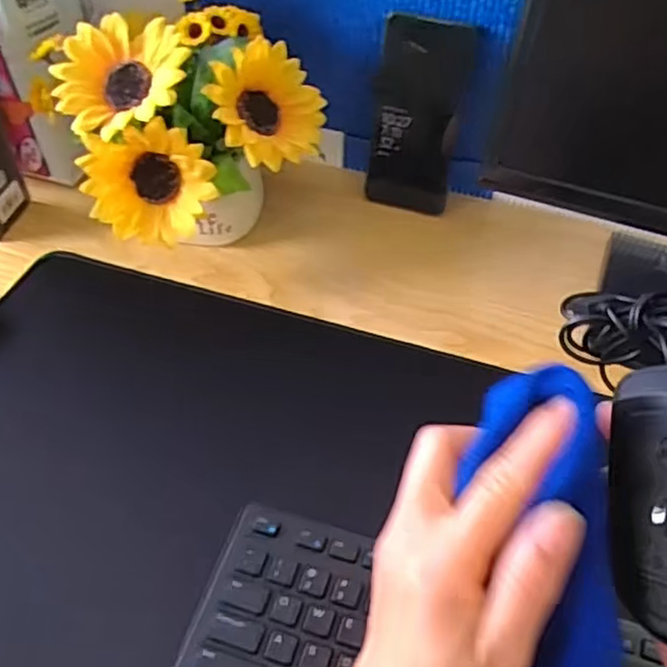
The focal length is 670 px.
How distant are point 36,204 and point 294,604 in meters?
0.48

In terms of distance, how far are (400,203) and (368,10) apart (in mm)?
163

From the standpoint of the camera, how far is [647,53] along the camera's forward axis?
2.515 feet

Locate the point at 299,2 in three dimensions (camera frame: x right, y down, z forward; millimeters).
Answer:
(-28, -276, 576)

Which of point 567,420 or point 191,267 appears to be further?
point 191,267

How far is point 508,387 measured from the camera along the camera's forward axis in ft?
0.85

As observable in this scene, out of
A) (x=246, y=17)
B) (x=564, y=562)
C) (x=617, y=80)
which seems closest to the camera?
(x=564, y=562)

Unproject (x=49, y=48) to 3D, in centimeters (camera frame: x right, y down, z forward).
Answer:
(-20.6, -20.7, 50.7)

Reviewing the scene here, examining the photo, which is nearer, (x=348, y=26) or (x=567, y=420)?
(x=567, y=420)

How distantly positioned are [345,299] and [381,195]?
0.407 ft

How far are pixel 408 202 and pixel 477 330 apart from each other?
15.9 cm

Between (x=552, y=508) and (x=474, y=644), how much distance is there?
5.6cm

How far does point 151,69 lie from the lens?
0.49m

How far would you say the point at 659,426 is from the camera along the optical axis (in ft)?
0.83

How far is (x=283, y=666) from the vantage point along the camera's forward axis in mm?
347

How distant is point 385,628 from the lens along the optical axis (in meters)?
0.26

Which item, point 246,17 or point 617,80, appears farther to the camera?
point 617,80

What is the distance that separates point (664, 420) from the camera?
9.98 inches

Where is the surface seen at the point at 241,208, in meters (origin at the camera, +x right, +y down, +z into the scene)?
(-0.080, -0.108, 0.592)

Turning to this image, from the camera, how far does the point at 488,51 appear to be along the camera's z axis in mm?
550

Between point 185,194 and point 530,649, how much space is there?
0.39 meters

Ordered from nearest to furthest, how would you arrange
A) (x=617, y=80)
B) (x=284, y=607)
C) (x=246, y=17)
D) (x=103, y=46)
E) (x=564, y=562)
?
(x=564, y=562) < (x=284, y=607) < (x=103, y=46) < (x=246, y=17) < (x=617, y=80)

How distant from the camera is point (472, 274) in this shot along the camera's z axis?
1.950ft
